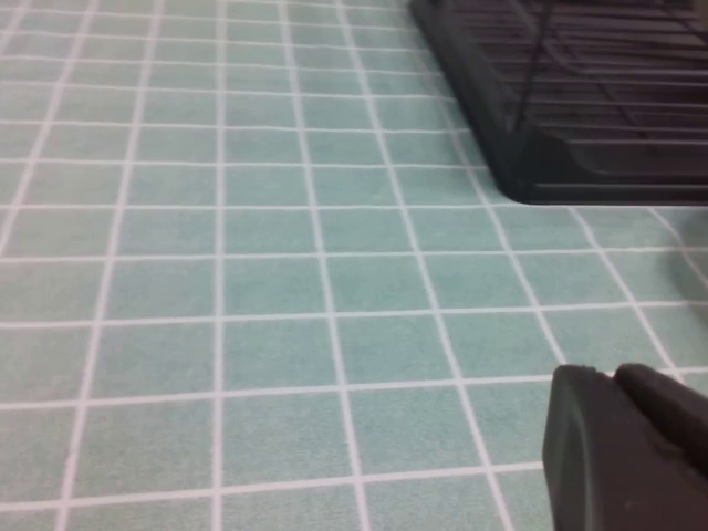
<question>How far off is point <134, 257> from whoever took this picture?
a: 63.9 centimetres
b: 32.3 centimetres</question>
<answer>b</answer>
<question>quick check: point <420, 377> or point <674, 435> closer to cam?
a: point <674, 435>
b: point <420, 377></question>
<answer>a</answer>
<question>Could you estimate how far point <397, 375> is from the camera?
a: 12.1 centimetres
b: 8.0 centimetres
c: 27.9 centimetres
d: 18.4 centimetres</question>
<answer>c</answer>
<question>From the camera's point of view, is point <628, 303> more than 70 centimetres away?
a: Yes
b: No</question>
<answer>b</answer>
<question>Depth to point <549, 279>, please.
a: 33.0 centimetres
b: 57.6 centimetres</question>
<answer>a</answer>
<question>For this image, determine the depth of point <284, 328>.
a: 29.6 centimetres
b: 7.6 centimetres
c: 58.4 centimetres
d: 15.0 centimetres</question>
<answer>a</answer>
<question>Taking depth into account, what's the distance between point <549, 279> and point <397, 375>?
a: 17.7 centimetres
b: 10.1 centimetres
c: 5.8 centimetres
d: 31.0 centimetres</question>
<answer>b</answer>
